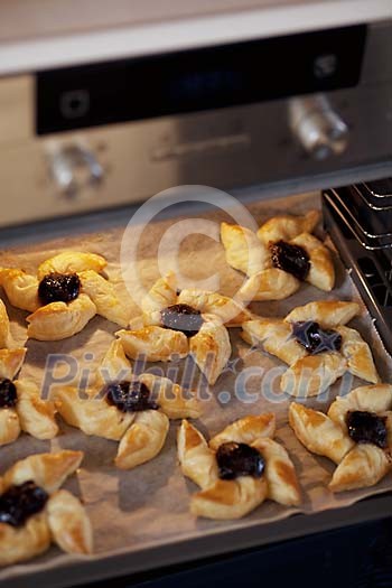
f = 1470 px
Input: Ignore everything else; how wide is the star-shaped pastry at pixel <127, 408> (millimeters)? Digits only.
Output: 93
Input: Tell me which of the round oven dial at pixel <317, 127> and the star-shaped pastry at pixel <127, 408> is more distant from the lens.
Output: star-shaped pastry
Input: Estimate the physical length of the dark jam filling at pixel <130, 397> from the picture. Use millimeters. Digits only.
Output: 42
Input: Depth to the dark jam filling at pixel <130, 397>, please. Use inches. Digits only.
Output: 43.7
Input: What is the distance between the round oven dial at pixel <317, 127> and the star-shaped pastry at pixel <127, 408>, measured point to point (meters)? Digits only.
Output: 0.313
